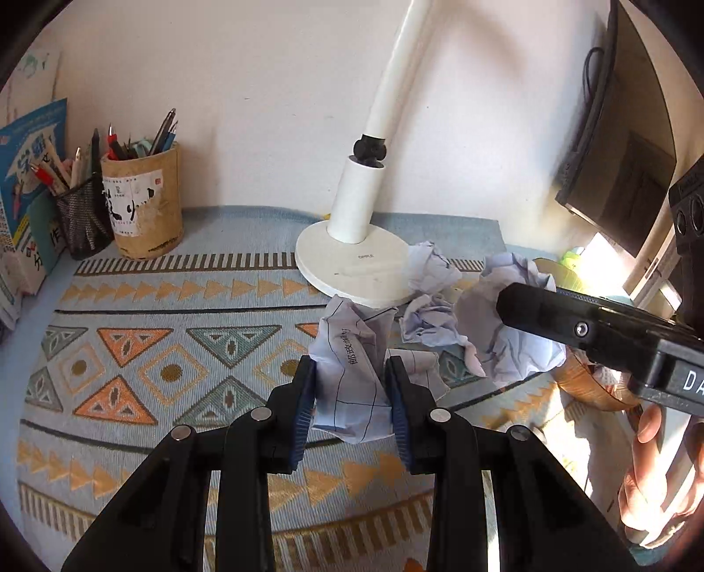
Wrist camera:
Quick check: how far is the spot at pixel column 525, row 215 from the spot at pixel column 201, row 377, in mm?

629 mm

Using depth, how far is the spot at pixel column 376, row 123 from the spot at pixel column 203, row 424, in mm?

310 mm

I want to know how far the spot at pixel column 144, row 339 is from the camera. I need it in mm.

183 mm

